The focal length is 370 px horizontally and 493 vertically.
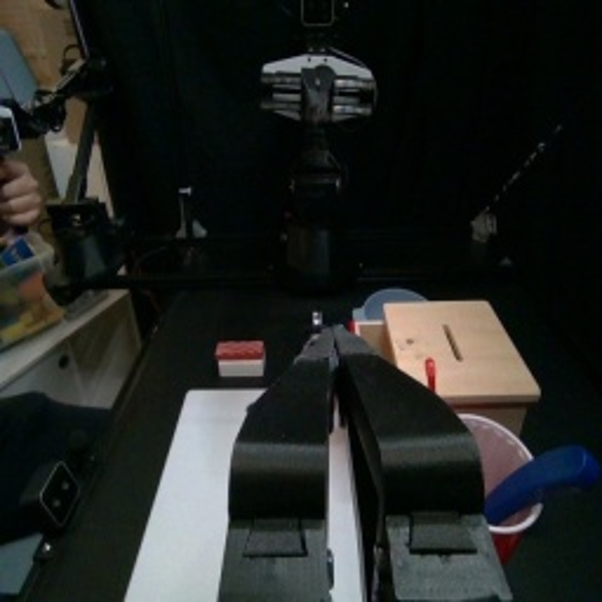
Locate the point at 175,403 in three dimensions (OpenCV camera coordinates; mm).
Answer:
(-185, 110, 530)

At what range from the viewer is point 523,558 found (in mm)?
379

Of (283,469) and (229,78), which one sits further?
(229,78)

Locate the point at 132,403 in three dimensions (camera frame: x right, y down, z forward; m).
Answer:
(-0.246, 0.110, 0.528)

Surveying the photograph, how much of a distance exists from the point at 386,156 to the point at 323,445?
884 mm

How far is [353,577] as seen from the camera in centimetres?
36.7

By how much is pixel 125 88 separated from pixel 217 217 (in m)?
0.289

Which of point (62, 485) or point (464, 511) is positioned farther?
point (62, 485)

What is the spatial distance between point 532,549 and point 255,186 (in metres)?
0.749

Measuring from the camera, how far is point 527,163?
764 millimetres

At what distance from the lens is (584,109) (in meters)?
0.623

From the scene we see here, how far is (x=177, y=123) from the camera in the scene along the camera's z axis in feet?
2.766

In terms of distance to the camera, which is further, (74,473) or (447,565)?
(74,473)

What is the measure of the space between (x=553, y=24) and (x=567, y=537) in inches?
26.88

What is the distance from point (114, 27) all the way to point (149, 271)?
38.8 centimetres

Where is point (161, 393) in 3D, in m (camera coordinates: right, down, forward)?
(-0.211, 0.102, 0.542)

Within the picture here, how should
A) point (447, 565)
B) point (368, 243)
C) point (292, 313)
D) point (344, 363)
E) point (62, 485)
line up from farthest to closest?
point (368, 243), point (292, 313), point (62, 485), point (344, 363), point (447, 565)

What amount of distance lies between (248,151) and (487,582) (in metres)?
0.880

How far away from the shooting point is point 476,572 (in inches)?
2.51

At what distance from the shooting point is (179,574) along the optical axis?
14.39 inches

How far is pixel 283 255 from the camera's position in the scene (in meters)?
0.779

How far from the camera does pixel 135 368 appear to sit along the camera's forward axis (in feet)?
1.914

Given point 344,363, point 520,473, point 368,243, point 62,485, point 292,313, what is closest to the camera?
point 344,363
